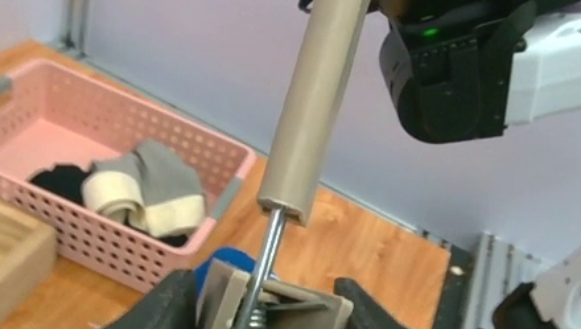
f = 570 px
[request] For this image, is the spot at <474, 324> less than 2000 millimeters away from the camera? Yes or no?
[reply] yes
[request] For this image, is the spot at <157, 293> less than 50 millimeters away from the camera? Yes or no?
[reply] no
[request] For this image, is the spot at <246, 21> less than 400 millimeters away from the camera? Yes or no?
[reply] no
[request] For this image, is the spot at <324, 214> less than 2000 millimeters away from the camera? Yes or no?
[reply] yes
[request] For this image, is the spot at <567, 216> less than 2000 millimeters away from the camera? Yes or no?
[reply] yes
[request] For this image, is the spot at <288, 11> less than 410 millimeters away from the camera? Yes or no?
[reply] no
